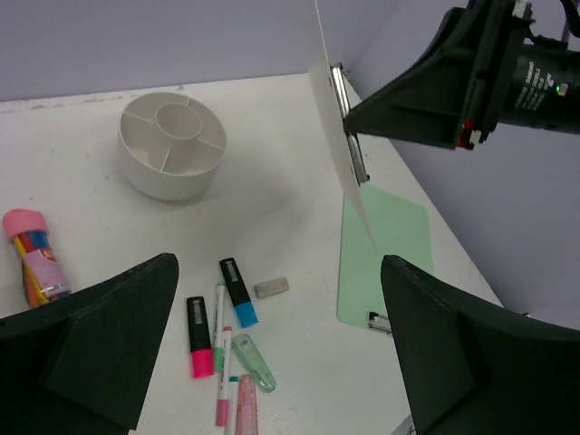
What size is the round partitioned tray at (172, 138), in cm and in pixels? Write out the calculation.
Actual size ≈ 15.6 cm
Edge pixels: (172, 93), (172, 199)
Apparent size = 199 - 93 = 106 px
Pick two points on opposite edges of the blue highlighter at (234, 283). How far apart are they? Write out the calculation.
Actual size ≈ 10.3 cm
Edge pixels: (226, 259), (250, 326)
Apparent size = sqrt((250 - 226)^2 + (326 - 259)^2) = 71 px
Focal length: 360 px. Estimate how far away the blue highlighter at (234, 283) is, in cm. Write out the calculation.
Distance = focal length * actual size / apparent size = 360 * 10.3 / 71 = 52.2 cm
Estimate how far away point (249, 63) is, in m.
0.711
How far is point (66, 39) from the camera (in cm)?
47.6
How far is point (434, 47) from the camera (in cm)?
26.4
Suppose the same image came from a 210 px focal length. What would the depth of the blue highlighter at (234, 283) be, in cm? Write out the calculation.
Distance = focal length * actual size / apparent size = 210 * 10.3 / 71 = 30.5 cm
